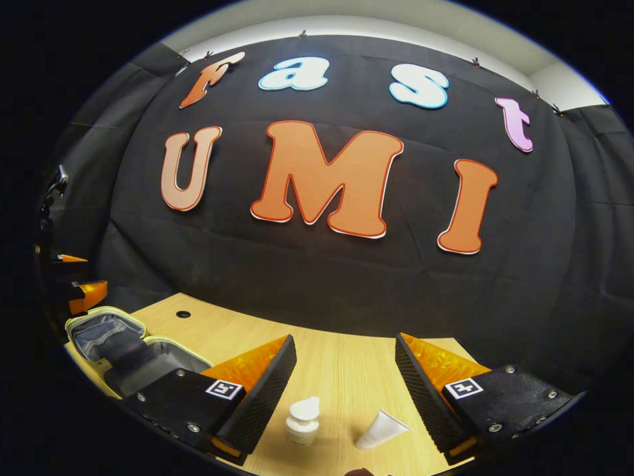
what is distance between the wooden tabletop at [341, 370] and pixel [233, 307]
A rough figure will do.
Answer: distance from the wooden tabletop at [341, 370] to pixel [233, 307] is roughly 0.41 meters
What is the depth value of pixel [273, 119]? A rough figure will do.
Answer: Pixel [273, 119] sits 0.51 meters from the camera.
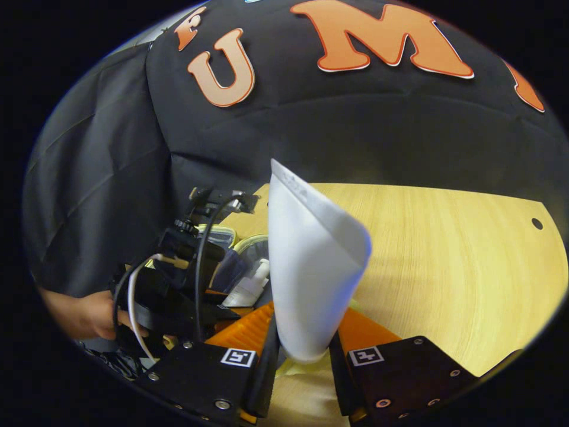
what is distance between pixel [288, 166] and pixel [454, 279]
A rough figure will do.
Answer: distance from pixel [288, 166] to pixel [454, 279] is roughly 0.56 meters
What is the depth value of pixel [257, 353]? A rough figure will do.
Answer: Pixel [257, 353] sits 0.07 meters from the camera.
